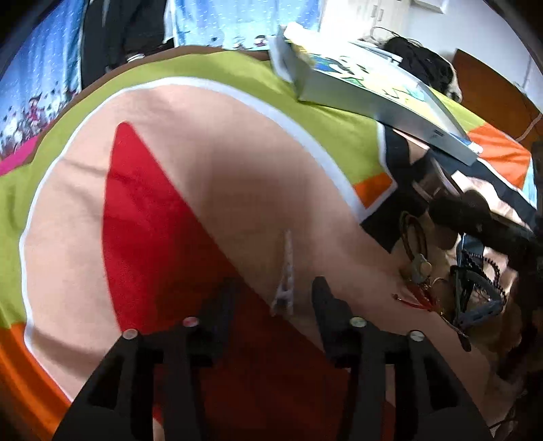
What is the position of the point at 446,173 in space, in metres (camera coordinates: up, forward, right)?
(0.042, 0.113, 0.131)

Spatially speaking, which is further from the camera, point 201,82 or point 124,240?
point 201,82

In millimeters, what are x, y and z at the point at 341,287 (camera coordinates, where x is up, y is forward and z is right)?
(-39, 130, 46)

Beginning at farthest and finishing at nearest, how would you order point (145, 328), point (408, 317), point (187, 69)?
point (187, 69) → point (408, 317) → point (145, 328)

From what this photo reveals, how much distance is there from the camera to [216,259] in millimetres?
116

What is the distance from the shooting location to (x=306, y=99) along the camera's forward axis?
16.1cm

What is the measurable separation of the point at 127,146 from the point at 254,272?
4.64 inches

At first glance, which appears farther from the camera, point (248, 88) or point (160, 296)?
point (248, 88)

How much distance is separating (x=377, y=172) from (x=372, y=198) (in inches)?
1.10

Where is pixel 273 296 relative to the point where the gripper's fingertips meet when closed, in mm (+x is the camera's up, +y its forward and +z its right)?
(-6, -11, 1)

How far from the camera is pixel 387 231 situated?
0.160m

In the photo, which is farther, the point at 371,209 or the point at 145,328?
the point at 371,209

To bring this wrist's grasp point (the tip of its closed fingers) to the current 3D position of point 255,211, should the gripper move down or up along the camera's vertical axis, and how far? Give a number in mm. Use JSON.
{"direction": "up", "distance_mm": 46}

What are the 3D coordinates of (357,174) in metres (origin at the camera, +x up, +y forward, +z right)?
(0.046, 0.160, 0.070)

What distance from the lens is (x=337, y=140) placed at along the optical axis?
0.532ft

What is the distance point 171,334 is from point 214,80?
0.181 metres

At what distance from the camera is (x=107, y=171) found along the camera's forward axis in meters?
0.097

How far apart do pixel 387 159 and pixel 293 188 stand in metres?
0.112

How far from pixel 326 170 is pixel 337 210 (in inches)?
1.26

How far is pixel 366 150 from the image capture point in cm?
17.1

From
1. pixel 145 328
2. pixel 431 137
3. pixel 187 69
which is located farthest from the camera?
pixel 431 137

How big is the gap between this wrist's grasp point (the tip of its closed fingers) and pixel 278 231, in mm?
34

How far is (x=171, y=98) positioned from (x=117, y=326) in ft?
0.516

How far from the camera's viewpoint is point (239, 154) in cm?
13.4

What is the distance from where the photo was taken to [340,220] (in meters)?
0.152

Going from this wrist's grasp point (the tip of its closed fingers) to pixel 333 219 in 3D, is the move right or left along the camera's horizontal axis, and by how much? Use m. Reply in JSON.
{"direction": "right", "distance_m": 0.045}

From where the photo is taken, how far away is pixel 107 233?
8.9 centimetres
